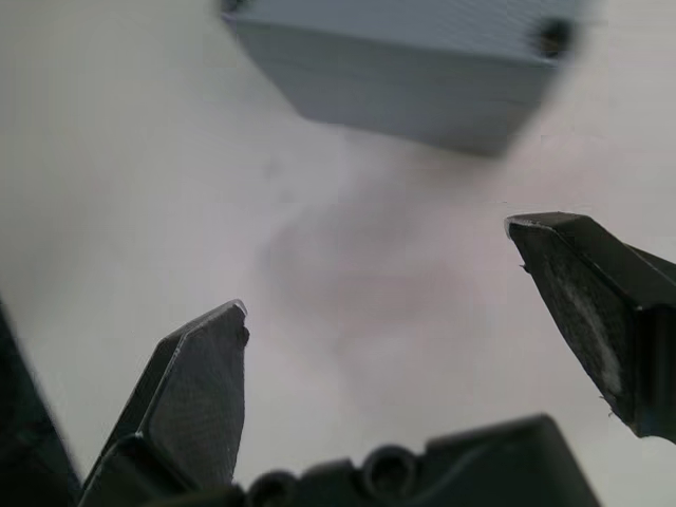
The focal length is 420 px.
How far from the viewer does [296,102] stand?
0.415 ft

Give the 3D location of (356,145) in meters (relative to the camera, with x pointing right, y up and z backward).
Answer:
(0.005, 0.034, -0.133)

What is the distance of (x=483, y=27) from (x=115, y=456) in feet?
0.316

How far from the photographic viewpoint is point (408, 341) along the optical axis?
11.9 centimetres

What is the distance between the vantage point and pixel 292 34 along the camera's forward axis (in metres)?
0.090

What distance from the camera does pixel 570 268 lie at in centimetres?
7.5

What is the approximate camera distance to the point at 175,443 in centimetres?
6.7

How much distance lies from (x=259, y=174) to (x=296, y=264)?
32 millimetres

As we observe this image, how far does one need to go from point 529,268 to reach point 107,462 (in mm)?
89

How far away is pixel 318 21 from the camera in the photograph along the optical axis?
0.279 feet

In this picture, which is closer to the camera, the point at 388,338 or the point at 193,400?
the point at 193,400

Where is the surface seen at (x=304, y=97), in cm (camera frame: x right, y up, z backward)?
(-1.1, 4.6, -12.2)

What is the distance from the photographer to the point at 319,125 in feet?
0.442

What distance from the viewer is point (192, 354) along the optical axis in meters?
0.079

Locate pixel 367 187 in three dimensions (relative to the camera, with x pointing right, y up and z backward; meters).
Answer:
(0.008, 0.020, -0.130)

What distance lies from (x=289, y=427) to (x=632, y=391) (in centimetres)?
8.2

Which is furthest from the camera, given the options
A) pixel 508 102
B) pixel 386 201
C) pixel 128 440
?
pixel 386 201

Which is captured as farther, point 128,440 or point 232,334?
point 232,334

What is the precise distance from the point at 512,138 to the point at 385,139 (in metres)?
0.040

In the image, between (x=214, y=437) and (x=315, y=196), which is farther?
(x=315, y=196)

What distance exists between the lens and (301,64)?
0.102 metres

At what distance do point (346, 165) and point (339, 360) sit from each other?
0.199ft

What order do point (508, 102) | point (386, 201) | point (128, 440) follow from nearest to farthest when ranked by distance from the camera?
point (128, 440), point (508, 102), point (386, 201)
